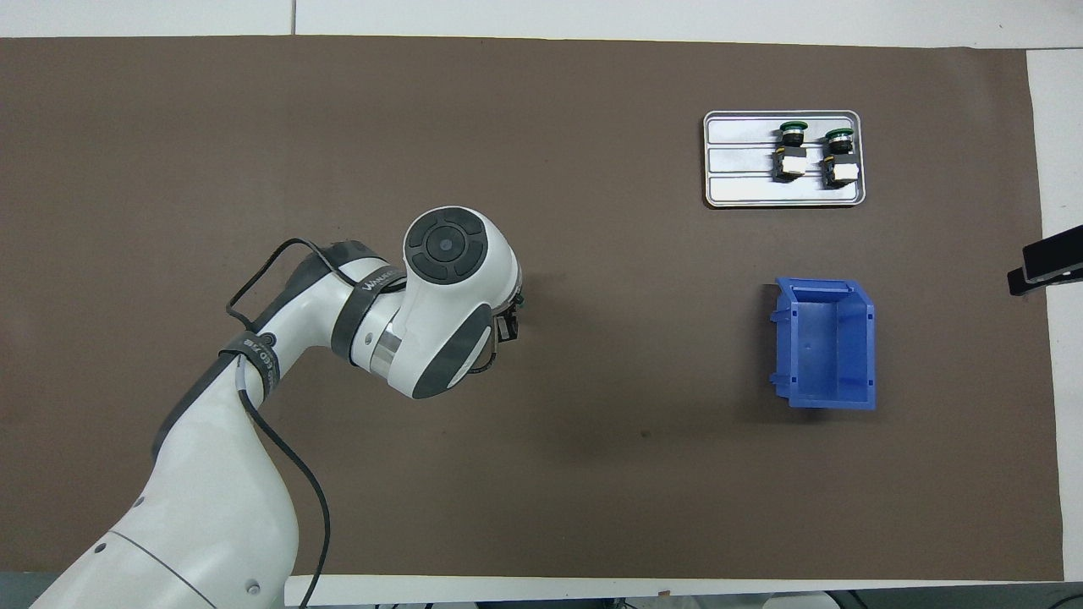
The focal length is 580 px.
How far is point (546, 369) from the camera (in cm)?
84.6
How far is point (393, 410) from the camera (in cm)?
84.0
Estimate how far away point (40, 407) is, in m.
0.84
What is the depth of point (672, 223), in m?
0.87
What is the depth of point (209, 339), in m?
0.84
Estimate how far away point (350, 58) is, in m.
0.88
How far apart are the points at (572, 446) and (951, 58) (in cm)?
81.8
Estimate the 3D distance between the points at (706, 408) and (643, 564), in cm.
23.7
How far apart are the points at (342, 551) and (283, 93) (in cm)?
67.8
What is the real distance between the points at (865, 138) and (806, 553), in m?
0.62
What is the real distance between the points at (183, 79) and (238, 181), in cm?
18.7
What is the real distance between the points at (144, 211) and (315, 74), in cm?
32.4
